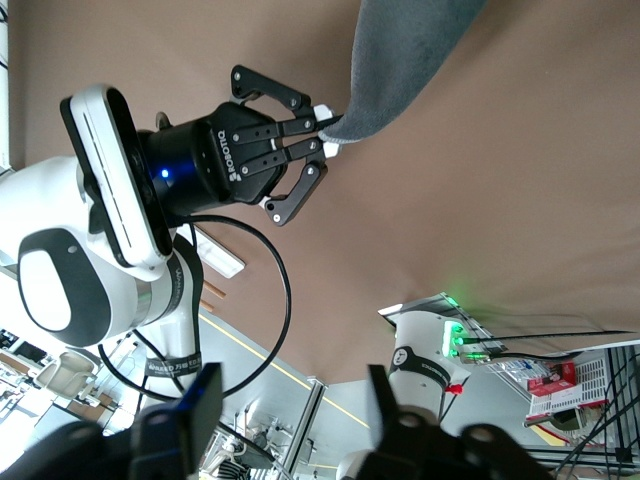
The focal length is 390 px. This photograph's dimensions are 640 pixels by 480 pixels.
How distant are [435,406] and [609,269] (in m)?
0.394

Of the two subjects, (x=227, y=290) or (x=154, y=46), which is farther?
(x=227, y=290)

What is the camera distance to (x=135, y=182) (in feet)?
0.934

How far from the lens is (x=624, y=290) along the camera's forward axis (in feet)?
2.107

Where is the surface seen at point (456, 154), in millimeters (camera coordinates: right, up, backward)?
(197, 128, -568)

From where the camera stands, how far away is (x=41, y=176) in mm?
305

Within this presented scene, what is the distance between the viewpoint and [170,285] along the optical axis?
39.0 centimetres

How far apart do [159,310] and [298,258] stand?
0.539 metres

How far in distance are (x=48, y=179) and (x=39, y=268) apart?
0.070 meters

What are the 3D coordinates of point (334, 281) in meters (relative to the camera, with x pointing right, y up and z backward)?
(0.029, -0.095, -0.928)

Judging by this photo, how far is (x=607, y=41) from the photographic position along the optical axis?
15.95 inches

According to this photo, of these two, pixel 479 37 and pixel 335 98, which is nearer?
pixel 479 37

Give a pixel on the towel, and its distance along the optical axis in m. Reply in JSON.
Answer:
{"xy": [400, 59], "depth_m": 0.313}

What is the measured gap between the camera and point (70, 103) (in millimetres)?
268

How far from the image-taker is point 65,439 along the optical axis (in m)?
0.101

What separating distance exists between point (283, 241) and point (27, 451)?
0.786m

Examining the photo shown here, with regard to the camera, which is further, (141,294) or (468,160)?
(468,160)

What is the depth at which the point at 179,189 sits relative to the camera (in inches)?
12.55
